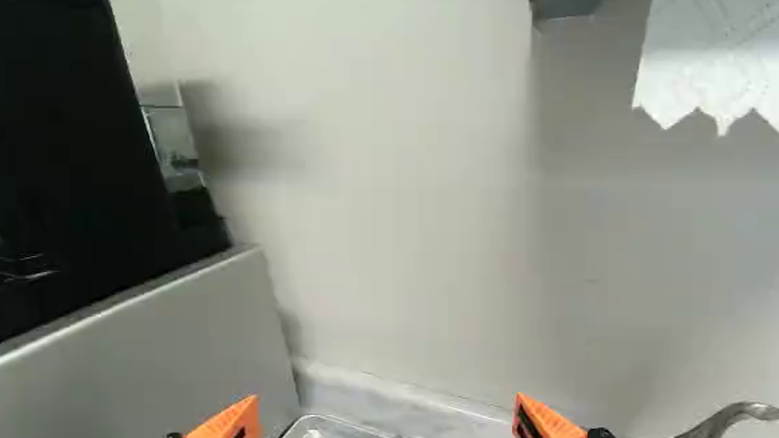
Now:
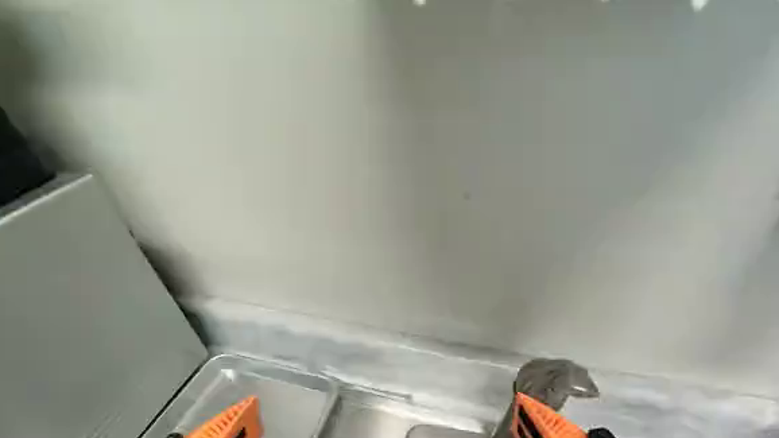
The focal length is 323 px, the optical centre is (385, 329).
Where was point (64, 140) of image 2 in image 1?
[227, 220]
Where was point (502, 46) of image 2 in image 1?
[640, 165]
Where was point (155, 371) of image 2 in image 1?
[261, 423]
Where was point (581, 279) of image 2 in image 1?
[707, 364]
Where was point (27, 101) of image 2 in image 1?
[207, 189]
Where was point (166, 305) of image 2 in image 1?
[282, 361]
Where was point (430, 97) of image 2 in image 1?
[569, 201]
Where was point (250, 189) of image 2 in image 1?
[381, 267]
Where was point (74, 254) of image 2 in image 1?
[236, 308]
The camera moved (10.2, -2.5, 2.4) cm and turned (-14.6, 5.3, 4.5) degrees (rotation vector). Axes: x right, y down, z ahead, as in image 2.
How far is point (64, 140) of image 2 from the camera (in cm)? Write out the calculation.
Match in image 1: (227, 220)
Lens distortion: too large to triangulate
Depth ≈ 39.2 cm
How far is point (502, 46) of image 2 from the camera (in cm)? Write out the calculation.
Match in image 1: (640, 165)
Lens distortion: small
Corrected for the turn = (640, 165) rotated by (14.6, -5.3, -4.5) degrees = (618, 38)
Parallax in x = 618 − 502 = 116 px
Pixels from centre = 618 − 385 = 233 px
Depth = (focal length × move right − pixels from centre × move ahead) / parallax = (323 × 10.2 − 233 × 2.4) / 116 = (3294.6 − 559.2) / 116 = 2735.4 / 116 = 23.6 cm
